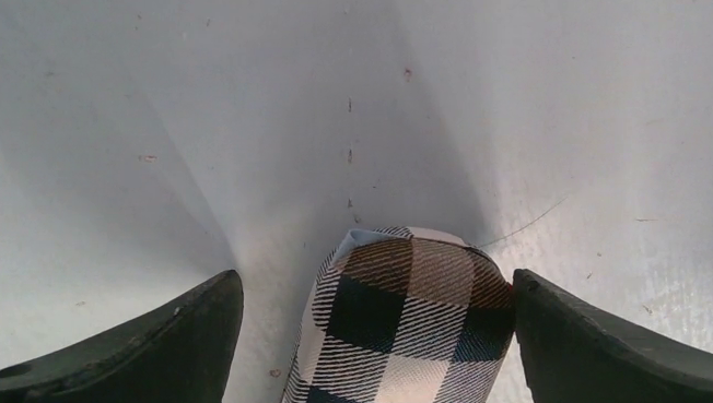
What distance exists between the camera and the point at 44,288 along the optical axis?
0.148 m

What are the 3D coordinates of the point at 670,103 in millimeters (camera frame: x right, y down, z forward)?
(99, -31, 143)

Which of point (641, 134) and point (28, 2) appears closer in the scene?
point (28, 2)

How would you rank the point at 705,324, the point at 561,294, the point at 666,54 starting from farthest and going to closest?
the point at 705,324 → the point at 666,54 → the point at 561,294

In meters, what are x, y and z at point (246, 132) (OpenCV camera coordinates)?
(-0.031, -0.019, 0.135)

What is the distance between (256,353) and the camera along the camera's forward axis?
0.542 ft

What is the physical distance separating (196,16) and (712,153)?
0.541 ft

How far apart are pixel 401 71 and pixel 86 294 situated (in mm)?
119

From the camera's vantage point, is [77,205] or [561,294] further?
[77,205]

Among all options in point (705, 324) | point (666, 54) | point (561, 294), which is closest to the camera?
point (561, 294)

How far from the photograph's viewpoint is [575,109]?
5.55 inches

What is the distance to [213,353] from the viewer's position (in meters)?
0.122

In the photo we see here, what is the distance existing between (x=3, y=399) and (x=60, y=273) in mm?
103

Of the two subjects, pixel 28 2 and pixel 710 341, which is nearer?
pixel 28 2

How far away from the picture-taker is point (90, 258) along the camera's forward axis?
146 millimetres

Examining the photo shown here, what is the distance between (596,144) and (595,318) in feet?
0.231

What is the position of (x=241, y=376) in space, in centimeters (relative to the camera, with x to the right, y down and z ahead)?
(-4.2, 6.3, 16.9)

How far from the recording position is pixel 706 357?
0.075m

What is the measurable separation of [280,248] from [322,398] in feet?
0.156

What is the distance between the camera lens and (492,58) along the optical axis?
0.133 meters

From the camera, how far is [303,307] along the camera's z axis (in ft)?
0.524

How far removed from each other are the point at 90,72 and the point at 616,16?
144 millimetres

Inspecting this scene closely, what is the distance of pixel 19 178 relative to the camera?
0.442 feet
